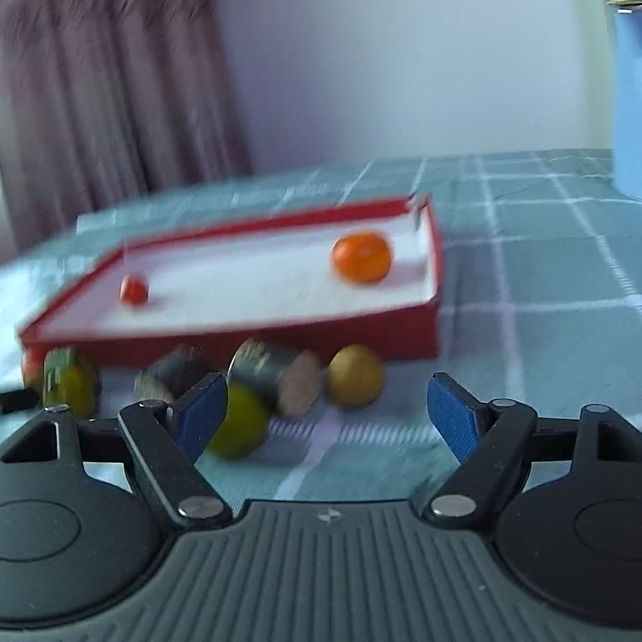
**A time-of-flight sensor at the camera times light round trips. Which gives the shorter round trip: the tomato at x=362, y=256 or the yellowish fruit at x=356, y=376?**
the yellowish fruit

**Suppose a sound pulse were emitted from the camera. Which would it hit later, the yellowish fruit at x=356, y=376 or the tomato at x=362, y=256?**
the tomato

